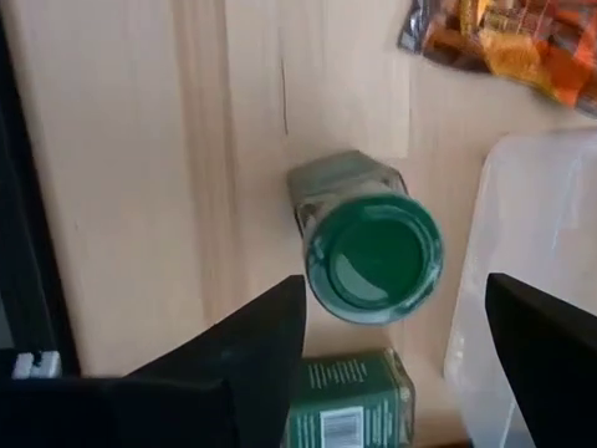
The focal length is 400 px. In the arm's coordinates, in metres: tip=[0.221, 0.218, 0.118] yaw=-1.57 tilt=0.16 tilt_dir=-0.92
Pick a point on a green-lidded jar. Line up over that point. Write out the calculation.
Green-lidded jar: pixel (371, 254)
Spot straight below the gripper: (385, 269)
Offset right in the image ≈ -0.005 m
Offset up in the image ≈ 0.005 m
Image right, in the arm's axes = (cos(yaw), sin(yaw)) = (cos(-1.57), sin(-1.57)) = (0.001, -1.000)
Image up, in the arm's axes = (-sin(yaw), cos(yaw)) = (1.000, 0.001)
Move = offset right * image right + offset up * image up = -0.005 * (0.001, -1.000) + 0.005 * (1.000, 0.001) = (0.005, 0.005) m
Goal = tip + move = (0.221, 0.218) + (0.005, 0.005) = (0.226, 0.223) m
Length of the move = sqrt(0.005^2 + 0.005^2) = 0.007 m
Lined up to begin with (within 0.02 m)? 0.007 < 0.02, so yes
